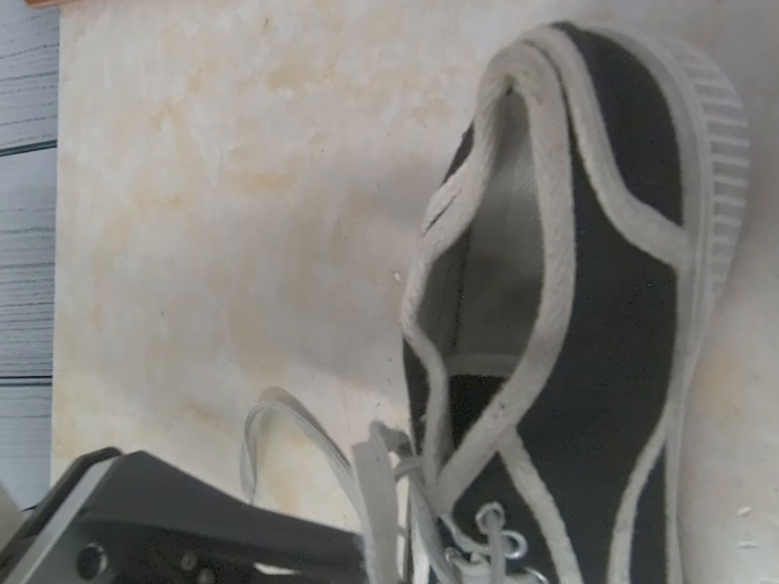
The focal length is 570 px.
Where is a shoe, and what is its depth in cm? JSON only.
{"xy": [586, 204], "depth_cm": 12.1}
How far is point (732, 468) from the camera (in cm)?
16.5
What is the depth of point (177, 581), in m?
0.147
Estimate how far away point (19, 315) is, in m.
0.572
